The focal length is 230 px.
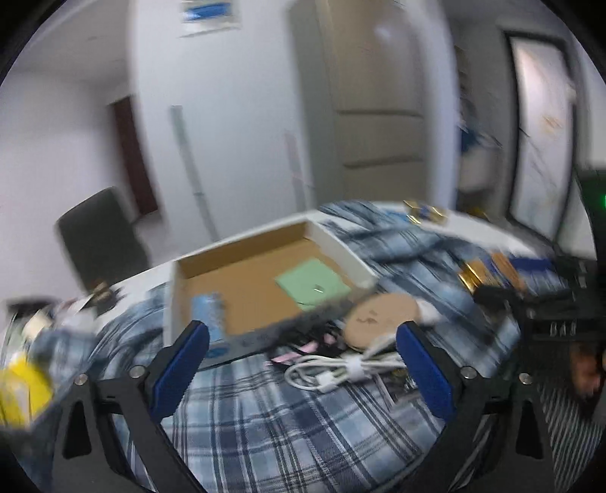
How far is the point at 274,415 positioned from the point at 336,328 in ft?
0.369

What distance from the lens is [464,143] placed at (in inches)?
50.19

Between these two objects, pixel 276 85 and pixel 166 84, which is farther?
pixel 276 85

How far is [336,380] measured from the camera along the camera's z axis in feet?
0.607

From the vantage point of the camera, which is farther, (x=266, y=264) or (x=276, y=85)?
(x=276, y=85)

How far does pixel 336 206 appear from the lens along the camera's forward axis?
21.26 inches

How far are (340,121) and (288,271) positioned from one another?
32.98 inches

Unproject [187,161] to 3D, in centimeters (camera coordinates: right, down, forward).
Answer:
(-67.0, -54.9, 115.2)

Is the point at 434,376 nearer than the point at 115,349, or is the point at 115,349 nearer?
the point at 434,376

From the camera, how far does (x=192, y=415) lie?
0.172 metres

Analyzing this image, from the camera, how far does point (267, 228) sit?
0.501m

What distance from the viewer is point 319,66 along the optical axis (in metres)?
0.835

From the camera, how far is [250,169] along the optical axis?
1.320 metres

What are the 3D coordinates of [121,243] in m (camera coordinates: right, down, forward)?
(-0.827, -0.057, 0.822)

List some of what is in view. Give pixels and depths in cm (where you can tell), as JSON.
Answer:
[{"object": "open cardboard box", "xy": [261, 273], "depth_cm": 34.9}, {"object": "plaid shirt", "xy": [288, 429], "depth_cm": 15.7}, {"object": "tan soft pouch", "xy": [383, 319], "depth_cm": 21.8}, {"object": "coiled white cable", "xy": [341, 370]}]

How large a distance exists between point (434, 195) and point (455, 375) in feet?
5.462

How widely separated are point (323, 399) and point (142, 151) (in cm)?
417.0

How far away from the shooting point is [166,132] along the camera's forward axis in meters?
1.020
